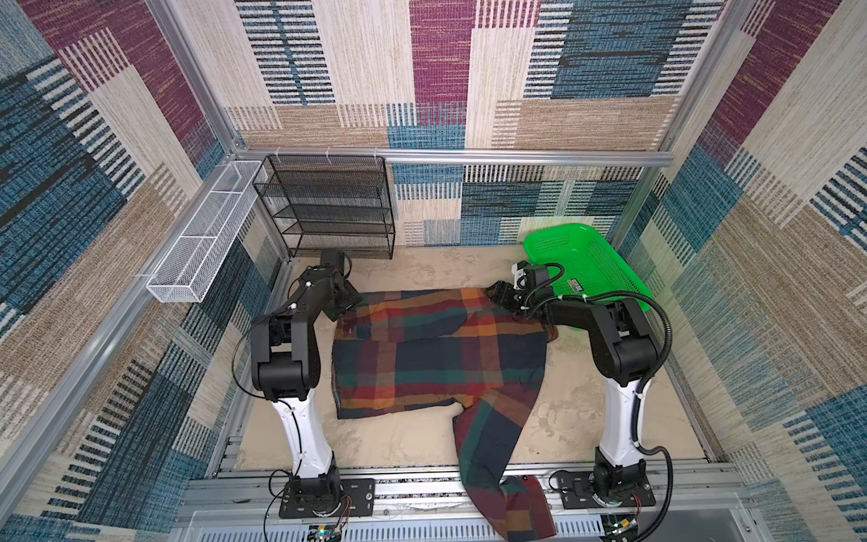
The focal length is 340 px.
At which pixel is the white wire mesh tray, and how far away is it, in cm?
(193, 263), 73.1 cm
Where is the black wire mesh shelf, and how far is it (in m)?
(321, 206), 1.128 m
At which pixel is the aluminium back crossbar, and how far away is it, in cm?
(663, 156), 96.3 cm
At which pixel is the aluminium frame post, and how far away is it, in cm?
(663, 151), 96.3 cm
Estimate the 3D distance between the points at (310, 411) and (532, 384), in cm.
56.7
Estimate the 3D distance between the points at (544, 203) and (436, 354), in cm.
62.0
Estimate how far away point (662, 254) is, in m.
1.022
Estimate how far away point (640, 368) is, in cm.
57.5
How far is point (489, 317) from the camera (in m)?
1.032
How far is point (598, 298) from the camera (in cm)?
65.2
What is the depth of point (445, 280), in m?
1.148
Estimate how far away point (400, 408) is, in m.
0.860
